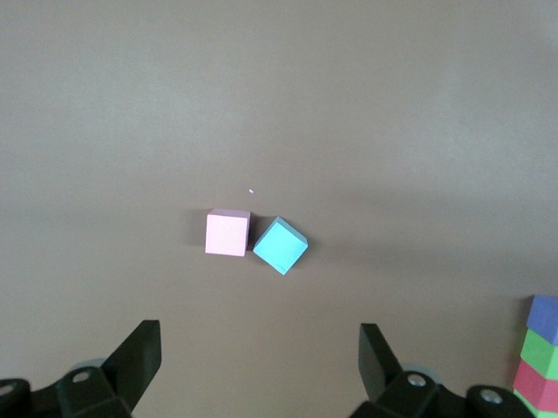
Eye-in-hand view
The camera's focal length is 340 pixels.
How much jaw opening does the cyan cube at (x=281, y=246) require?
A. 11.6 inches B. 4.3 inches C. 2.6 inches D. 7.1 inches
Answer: C
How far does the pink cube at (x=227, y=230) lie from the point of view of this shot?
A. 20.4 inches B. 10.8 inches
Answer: A
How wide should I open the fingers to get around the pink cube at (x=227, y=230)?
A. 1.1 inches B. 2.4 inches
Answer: B
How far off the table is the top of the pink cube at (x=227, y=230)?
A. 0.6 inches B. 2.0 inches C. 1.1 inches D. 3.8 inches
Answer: B
